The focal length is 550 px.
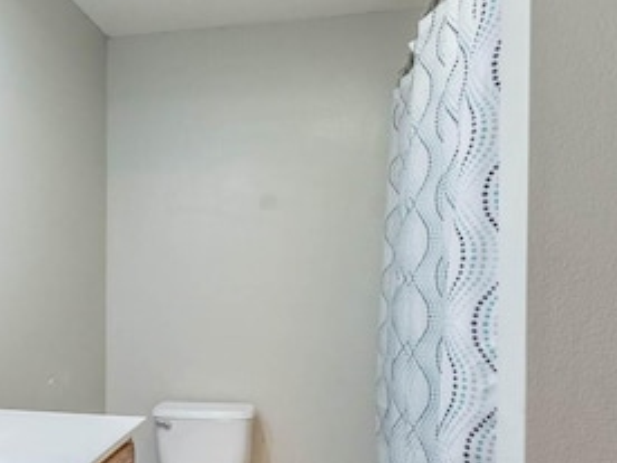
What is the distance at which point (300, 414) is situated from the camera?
227cm

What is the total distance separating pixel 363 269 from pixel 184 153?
2.96ft

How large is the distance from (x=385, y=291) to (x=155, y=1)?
4.62 feet

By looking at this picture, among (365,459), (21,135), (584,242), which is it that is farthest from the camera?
(365,459)

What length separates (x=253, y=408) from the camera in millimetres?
2240

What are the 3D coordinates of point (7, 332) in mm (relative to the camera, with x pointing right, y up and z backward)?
(-932, -310, -1531)

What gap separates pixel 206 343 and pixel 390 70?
1.34m

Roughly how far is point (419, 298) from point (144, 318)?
4.18 ft

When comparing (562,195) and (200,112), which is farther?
(200,112)

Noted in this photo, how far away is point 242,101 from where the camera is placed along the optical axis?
2363 mm

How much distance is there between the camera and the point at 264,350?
229 cm

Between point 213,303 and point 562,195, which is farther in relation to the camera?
point 213,303

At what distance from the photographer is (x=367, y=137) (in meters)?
2.34

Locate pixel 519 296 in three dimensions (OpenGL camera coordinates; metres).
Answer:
(0.27, -0.09, -0.79)

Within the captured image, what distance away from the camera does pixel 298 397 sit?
227cm

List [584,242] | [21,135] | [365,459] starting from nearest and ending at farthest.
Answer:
[584,242] → [21,135] → [365,459]

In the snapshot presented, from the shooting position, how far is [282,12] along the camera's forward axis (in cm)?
230

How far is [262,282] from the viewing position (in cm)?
231

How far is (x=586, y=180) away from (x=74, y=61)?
190cm

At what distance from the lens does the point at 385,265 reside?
2104mm

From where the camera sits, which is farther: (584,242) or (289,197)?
(289,197)

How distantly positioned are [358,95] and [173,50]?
813 millimetres

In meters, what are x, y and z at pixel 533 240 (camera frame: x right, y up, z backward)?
(0.28, -0.02, -0.78)
